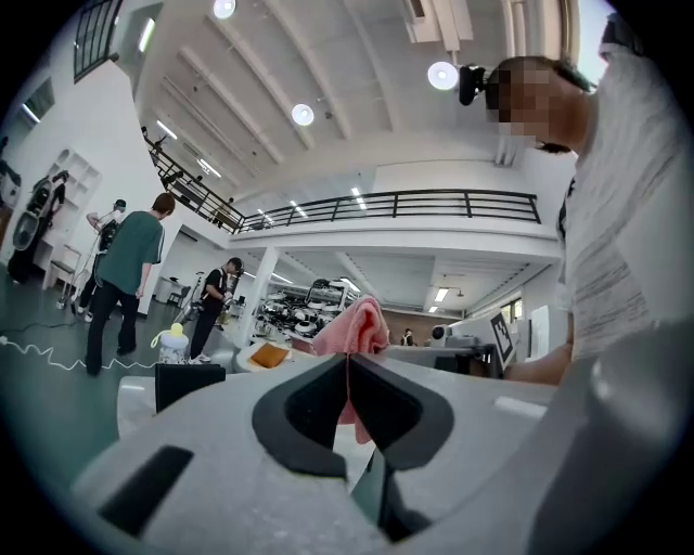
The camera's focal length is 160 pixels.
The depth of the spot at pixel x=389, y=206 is 305 cm.
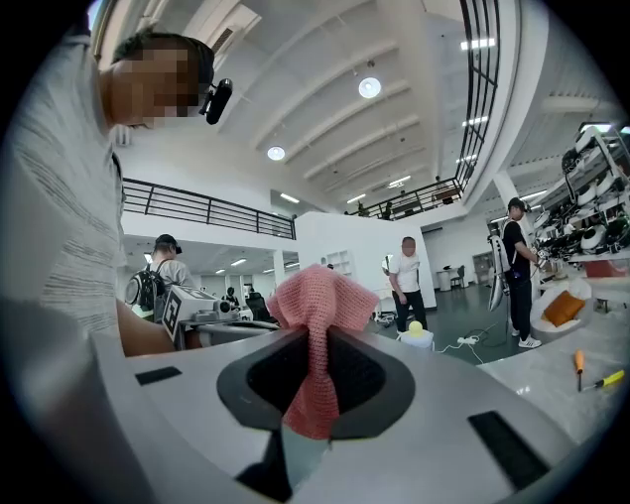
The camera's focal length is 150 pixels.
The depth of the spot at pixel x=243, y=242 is 390 cm.
